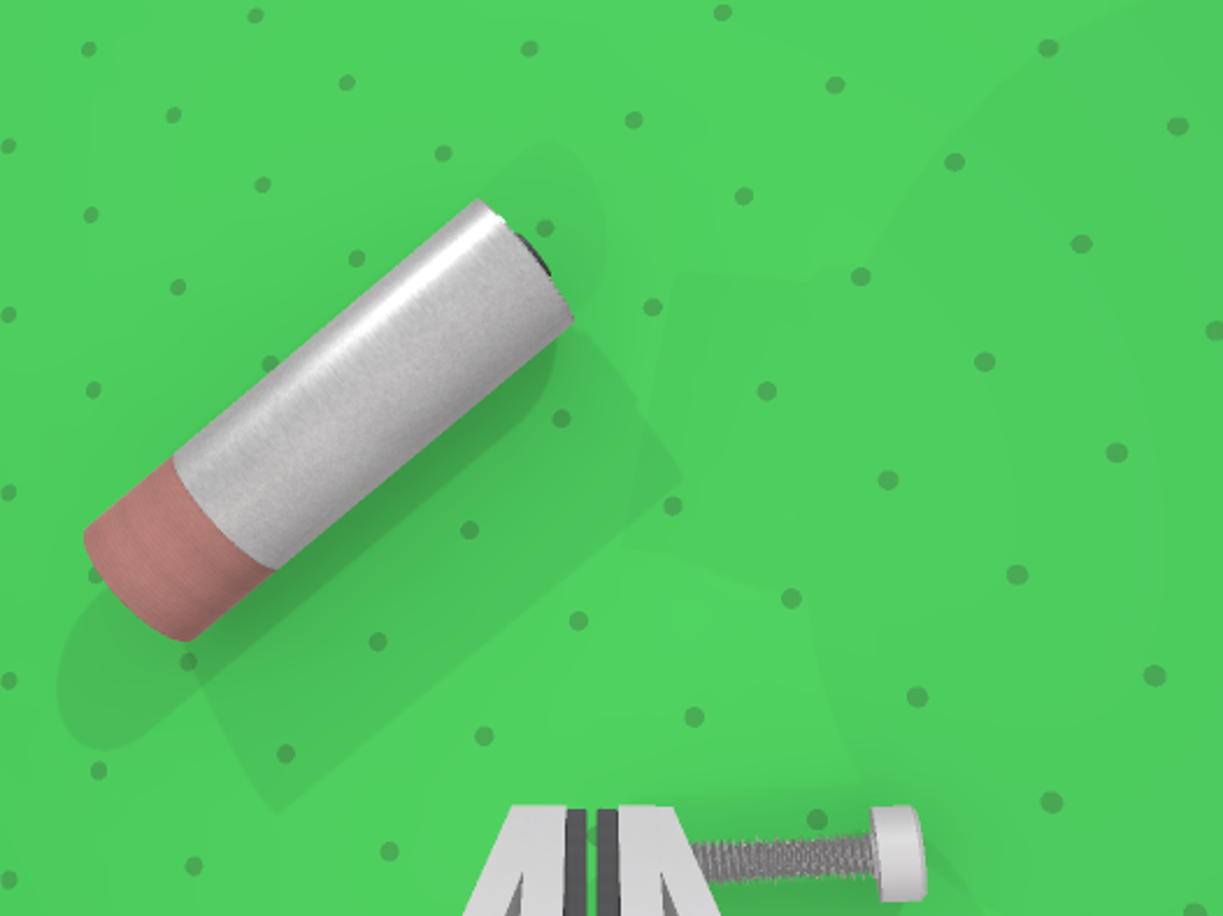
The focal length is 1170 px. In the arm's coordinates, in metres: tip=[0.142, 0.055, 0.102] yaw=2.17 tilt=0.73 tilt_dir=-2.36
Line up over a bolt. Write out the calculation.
Bolt: pixel (821, 856)
Going straight down, the gripper lands at: (648, 819)
Error right in the image ≈ 0.022 m
Error up in the image ≈ -0.003 m
Image right, in the arm's axes = (cos(yaw), sin(yaw)) = (cos(2.17), sin(2.17)) = (-0.564, 0.826)
Image up, in the arm's axes = (-sin(yaw), cos(yaw)) = (-0.826, -0.564)
Move = error right * image right + error up * image up = 0.022 * (-0.564, 0.826) + (-0.003) * (-0.826, -0.564) = (-0.010, 0.020) m
New position = tip + move = (0.142, 0.055) + (-0.010, 0.020) = (0.132, 0.075) m
Distance to move = sqrt((-0.010)^2 + 0.020^2) = 0.022 m
Lined up before the move (within 0.02 m)? 0.022 >= 0.02, so no
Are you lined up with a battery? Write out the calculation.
Battery: pixel (329, 424)
Going straight down, the gripper lands at: (648, 819)
Error right in the image ≈ -0.039 m
Error up in the image ≈ 0.051 m
Image right, in the arm's axes = (cos(yaw), sin(yaw)) = (cos(2.17), sin(2.17)) = (-0.564, 0.826)
Image up, in the arm's axes = (-sin(yaw), cos(yaw)) = (-0.826, -0.564)
Move = error right * image right + error up * image up = -0.039 * (-0.564, 0.826) + 0.051 * (-0.826, -0.564) = (-0.020, -0.061) m
New position = tip + move = (0.142, 0.055) + (-0.020, -0.061) = (0.122, -0.006) m
Distance to move = sqrt((-0.020)^2 + (-0.061)^2) = 0.064 m
Lined up (within 0.02 m)? 0.064 >= 0.02, so no
